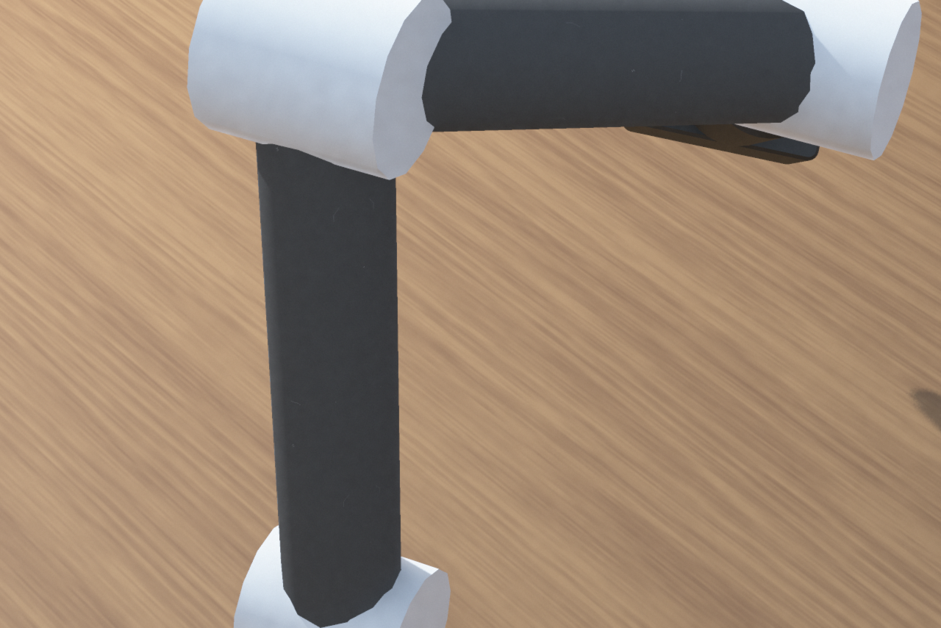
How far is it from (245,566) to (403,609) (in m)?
0.224

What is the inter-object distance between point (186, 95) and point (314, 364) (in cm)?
63.2

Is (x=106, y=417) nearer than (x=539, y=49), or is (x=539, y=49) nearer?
(x=539, y=49)

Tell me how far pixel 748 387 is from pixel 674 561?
0.138 meters

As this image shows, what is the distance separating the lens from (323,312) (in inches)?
34.15

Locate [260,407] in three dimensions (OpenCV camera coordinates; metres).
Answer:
(-0.111, 0.049, 1.268)

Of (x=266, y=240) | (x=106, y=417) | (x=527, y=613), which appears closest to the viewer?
(x=266, y=240)

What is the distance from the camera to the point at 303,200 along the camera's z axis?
0.835 m

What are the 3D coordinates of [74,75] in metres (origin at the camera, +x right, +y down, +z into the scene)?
(-0.247, -0.149, 1.501)

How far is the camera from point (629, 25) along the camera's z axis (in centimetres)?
87.6

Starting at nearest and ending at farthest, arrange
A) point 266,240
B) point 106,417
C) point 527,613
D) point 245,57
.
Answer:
point 245,57, point 266,240, point 527,613, point 106,417

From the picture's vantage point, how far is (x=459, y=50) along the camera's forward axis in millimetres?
830

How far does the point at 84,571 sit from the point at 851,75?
0.474 metres

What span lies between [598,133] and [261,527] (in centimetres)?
38.5

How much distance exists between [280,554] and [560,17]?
0.263m

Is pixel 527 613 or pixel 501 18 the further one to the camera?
pixel 527 613

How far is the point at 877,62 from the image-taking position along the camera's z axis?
0.916 metres

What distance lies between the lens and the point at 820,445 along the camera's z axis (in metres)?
1.251

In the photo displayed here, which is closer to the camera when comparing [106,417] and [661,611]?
[661,611]

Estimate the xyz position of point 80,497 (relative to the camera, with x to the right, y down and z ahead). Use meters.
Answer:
(-0.197, 0.093, 1.215)

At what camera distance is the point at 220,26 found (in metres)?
0.804

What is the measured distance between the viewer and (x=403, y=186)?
1418mm

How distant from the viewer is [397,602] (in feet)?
3.191
